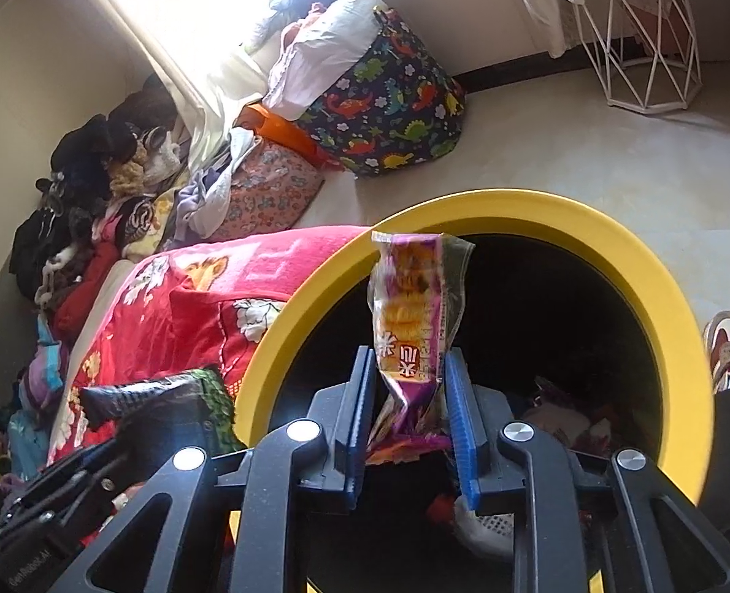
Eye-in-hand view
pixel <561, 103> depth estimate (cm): 96.4
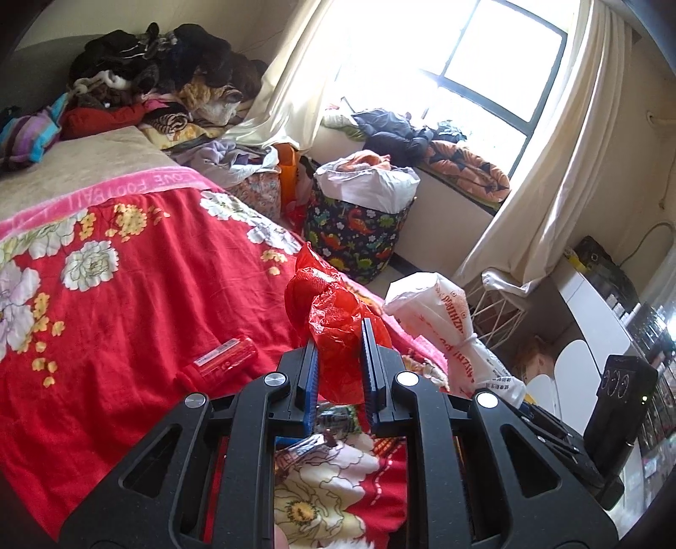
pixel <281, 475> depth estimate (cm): 16.7
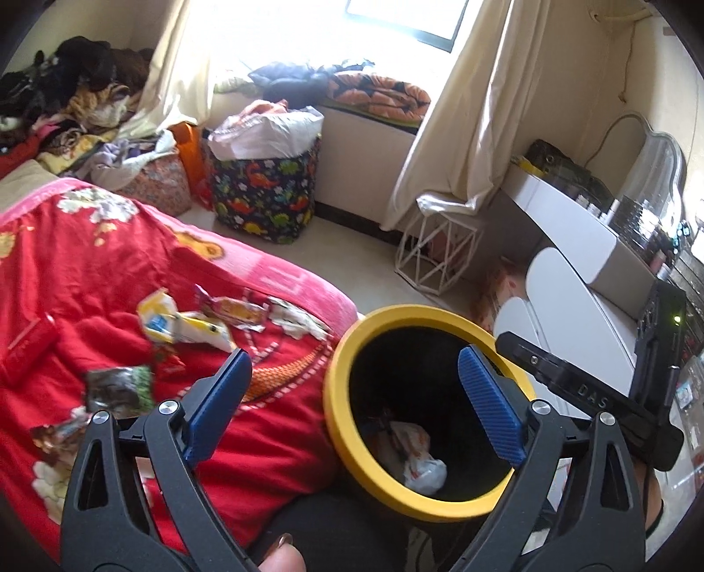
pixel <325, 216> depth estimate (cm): 155.6
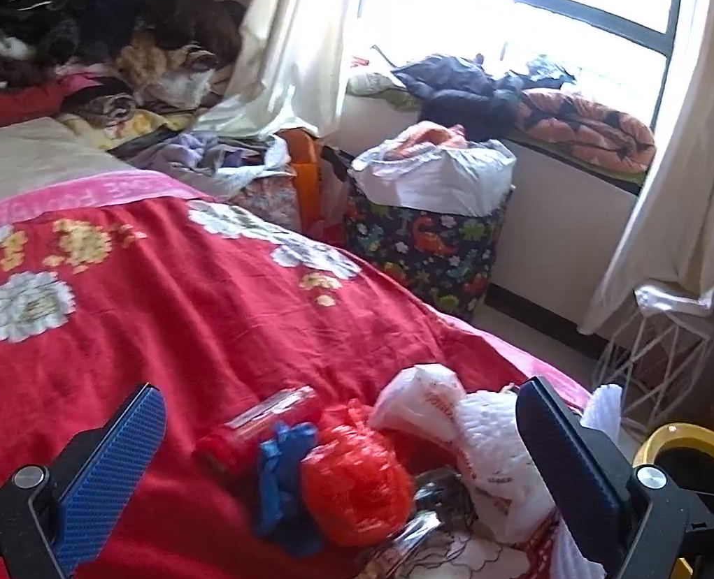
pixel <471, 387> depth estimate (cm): 38.7
